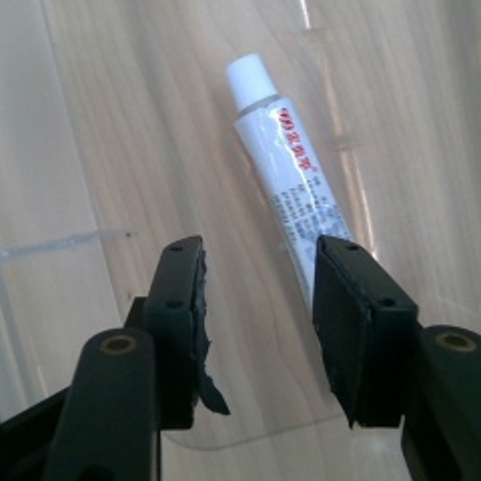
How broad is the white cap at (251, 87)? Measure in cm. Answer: 1.3 centimeters
